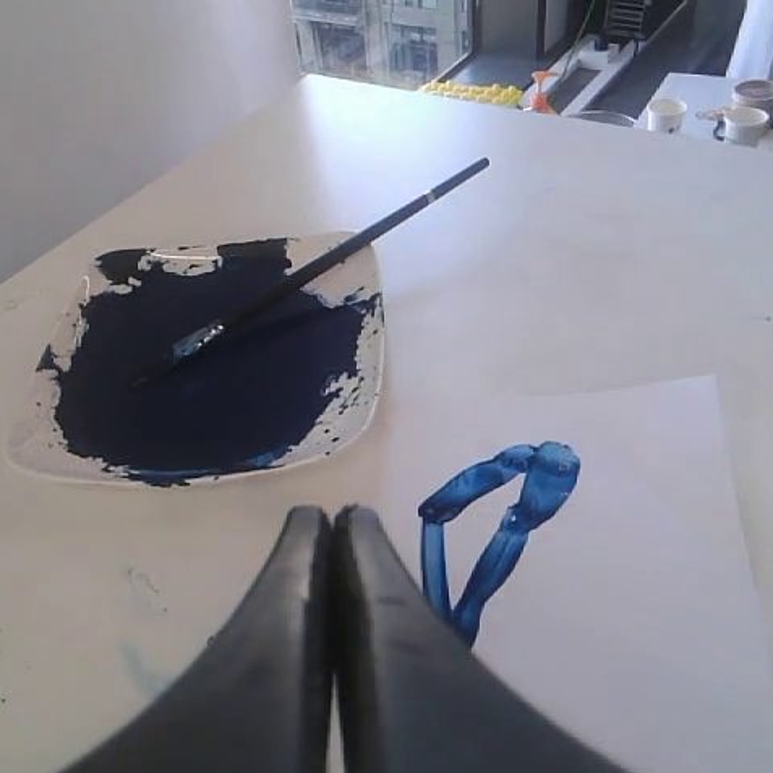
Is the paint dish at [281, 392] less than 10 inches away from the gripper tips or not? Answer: no
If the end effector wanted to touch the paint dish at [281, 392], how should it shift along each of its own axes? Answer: left by 1.1 inches; down by 5.2 inches; forward by 14.5 inches
